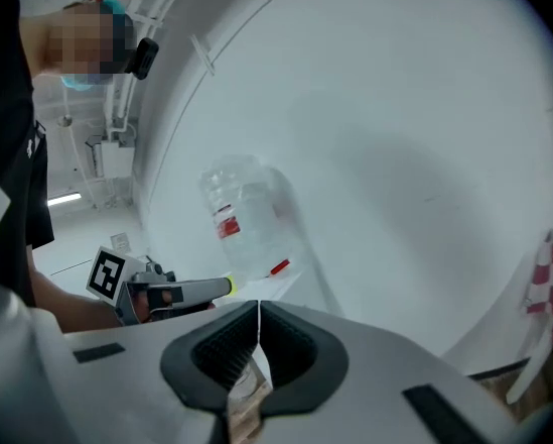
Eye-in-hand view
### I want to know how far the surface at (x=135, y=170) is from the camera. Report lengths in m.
The camera sees the surface at (x=135, y=170) at a depth of 2.072 meters.

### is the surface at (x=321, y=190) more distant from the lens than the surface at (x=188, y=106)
nope

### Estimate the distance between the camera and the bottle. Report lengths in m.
The range from the camera to the bottle is 0.494 meters.

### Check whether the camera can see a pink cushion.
nope

